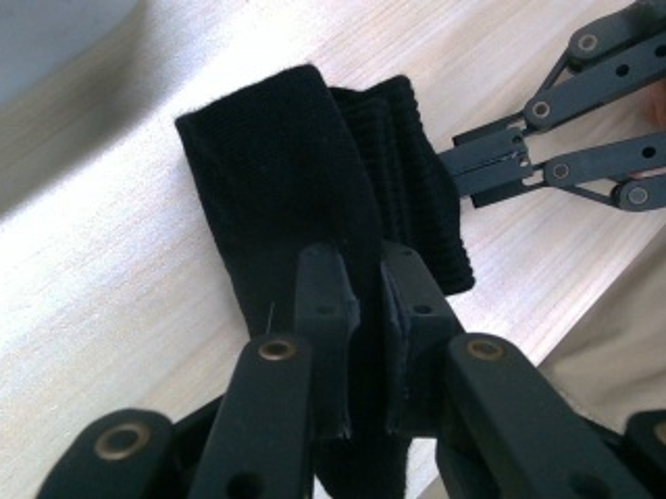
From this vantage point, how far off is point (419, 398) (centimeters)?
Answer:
7.9 cm.
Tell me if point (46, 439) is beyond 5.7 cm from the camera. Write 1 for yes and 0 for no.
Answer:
1
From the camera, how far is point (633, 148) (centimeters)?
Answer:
12.6 cm.
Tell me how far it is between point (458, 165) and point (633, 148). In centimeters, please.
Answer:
4.6 cm.
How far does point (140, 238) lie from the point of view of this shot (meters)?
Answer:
0.148 m.
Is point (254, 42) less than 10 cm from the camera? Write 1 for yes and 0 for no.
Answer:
0
